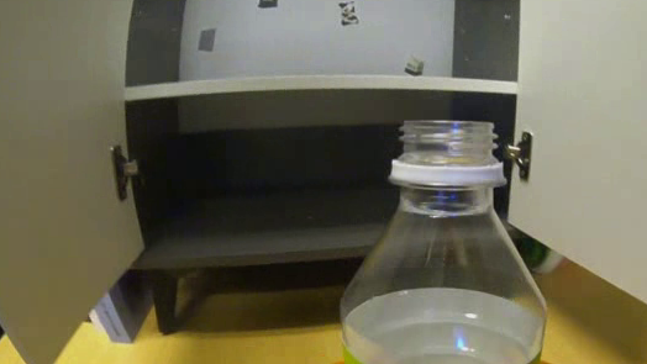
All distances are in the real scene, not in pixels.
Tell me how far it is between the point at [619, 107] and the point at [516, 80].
0.202 m.
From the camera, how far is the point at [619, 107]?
0.244 m.
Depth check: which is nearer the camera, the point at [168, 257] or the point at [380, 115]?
The point at [168, 257].
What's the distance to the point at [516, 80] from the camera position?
0.432 m.
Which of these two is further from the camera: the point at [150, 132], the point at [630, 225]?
The point at [150, 132].
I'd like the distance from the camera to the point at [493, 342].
0.086 m.
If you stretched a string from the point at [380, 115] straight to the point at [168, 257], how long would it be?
0.420 m.
